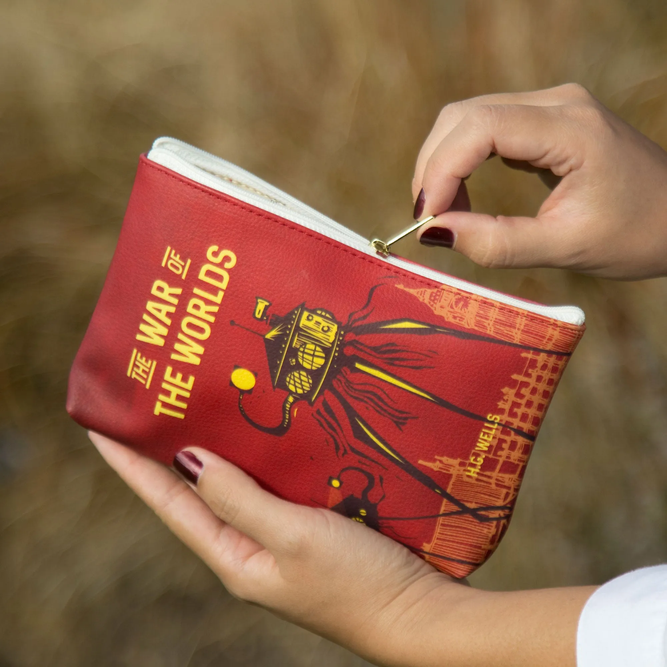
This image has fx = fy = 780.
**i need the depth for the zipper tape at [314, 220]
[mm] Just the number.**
345

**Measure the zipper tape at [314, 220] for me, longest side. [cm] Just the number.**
20.6

